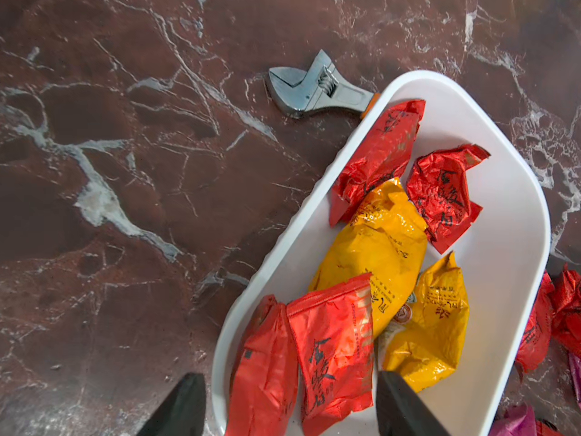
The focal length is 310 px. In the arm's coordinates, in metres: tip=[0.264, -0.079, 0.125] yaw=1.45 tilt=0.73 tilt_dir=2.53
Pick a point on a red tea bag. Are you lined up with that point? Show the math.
Red tea bag: pixel (265, 380)
Going straight down, the gripper lands at: (257, 354)
Gap right in the picture ~ 0.004 m
Gap up in the picture ~ -0.011 m
Picture right, in the arm's axes = (cos(yaw), sin(yaw)) = (cos(1.45), sin(1.45)) = (0.121, 0.993)
Picture up, in the arm's axes = (-sin(yaw), cos(yaw)) = (-0.993, 0.121)
Move = gap right * picture right + gap up * picture up = 0.004 * (0.121, 0.993) + (-0.011) * (-0.993, 0.121) = (0.011, 0.003) m
New position = tip + move = (0.264, -0.079) + (0.011, 0.003) = (0.275, -0.076) m
Distance to move = sqrt(0.011**2 + 0.003**2) = 0.011 m
Lined up (within 0.02 m)? 0.011 < 0.02, so yes
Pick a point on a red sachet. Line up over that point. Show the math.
Red sachet: pixel (380, 160)
Going straight down, the gripper lands at: (257, 354)
Gap right in the picture ~ 0.084 m
Gap up in the picture ~ 0.094 m
Picture right, in the arm's axes = (cos(yaw), sin(yaw)) = (cos(1.45), sin(1.45)) = (0.121, 0.993)
Picture up, in the arm's axes = (-sin(yaw), cos(yaw)) = (-0.993, 0.121)
Move = gap right * picture right + gap up * picture up = 0.084 * (0.121, 0.993) + 0.094 * (-0.993, 0.121) = (-0.083, 0.095) m
New position = tip + move = (0.264, -0.079) + (-0.083, 0.095) = (0.181, 0.016) m
Distance to move = sqrt((-0.083)**2 + 0.095**2) = 0.126 m
Lined up before moving (within 0.02 m)? 0.126 >= 0.02, so no
